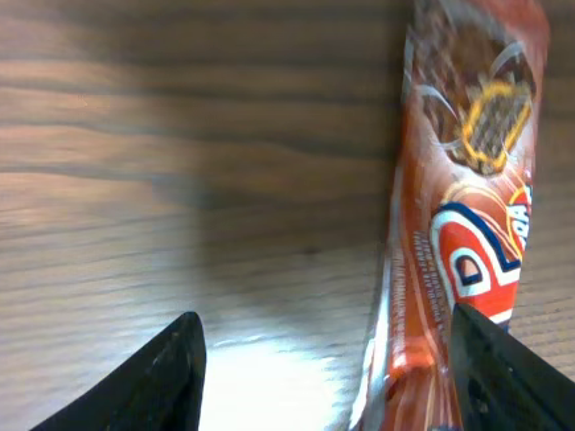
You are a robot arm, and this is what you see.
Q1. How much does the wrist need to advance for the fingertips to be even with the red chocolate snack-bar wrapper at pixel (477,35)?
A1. approximately 6.5 centimeters

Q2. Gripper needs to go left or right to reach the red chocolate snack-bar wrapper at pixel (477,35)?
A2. right

